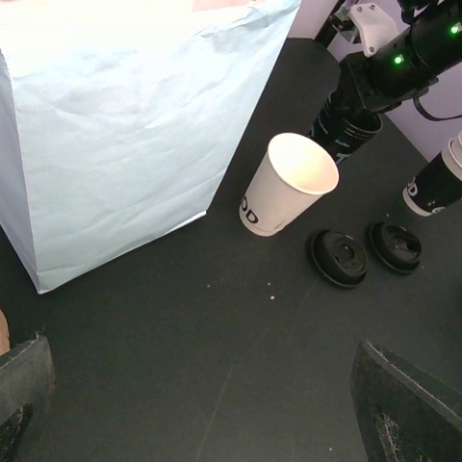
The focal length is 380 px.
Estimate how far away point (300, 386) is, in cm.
39.7
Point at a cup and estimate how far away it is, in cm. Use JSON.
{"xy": [297, 172], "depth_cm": 46.1}
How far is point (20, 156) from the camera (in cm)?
20.4
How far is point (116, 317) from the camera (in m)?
0.371
